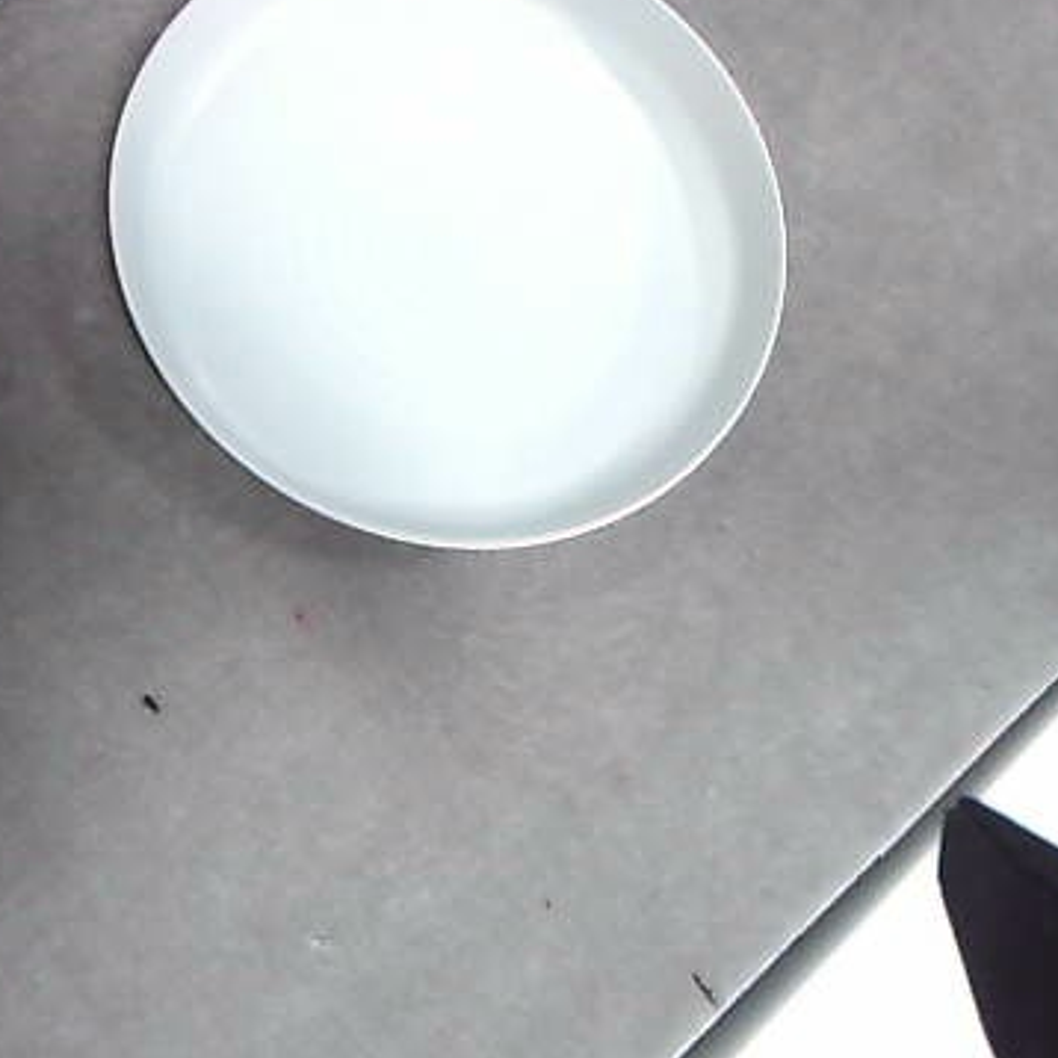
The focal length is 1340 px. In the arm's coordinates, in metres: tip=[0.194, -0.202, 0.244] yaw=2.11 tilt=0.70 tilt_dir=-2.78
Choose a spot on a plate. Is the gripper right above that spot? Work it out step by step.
Plate: pixel (444, 208)
Going straight down, the gripper lands at: (323, 927)
Offset right in the picture: about 0.029 m
Offset up in the picture: about 0.196 m
Picture right, in the arm's axes = (cos(yaw), sin(yaw)) = (cos(2.11), sin(2.11)) = (-0.513, 0.858)
Picture up, in the arm's axes = (-sin(yaw), cos(yaw)) = (-0.858, -0.513)
Move = offset right * picture right + offset up * picture up = 0.029 * (-0.513, 0.858) + 0.196 * (-0.858, -0.513) = (-0.183, -0.076) m
Goal = tip + move = (0.194, -0.202) + (-0.183, -0.076) = (0.011, -0.278) m
Distance to move = sqrt((-0.183)^2 + (-0.076)^2) = 0.198 m
Lined up (within 0.02 m)? 0.198 >= 0.02, so no
